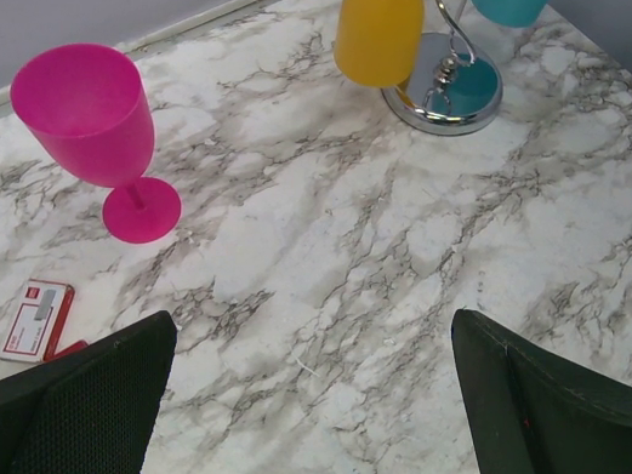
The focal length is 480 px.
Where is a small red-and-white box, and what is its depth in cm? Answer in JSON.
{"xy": [45, 303], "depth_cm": 40.5}
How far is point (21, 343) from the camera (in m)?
0.39
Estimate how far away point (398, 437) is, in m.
0.41
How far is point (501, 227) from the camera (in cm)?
50.1
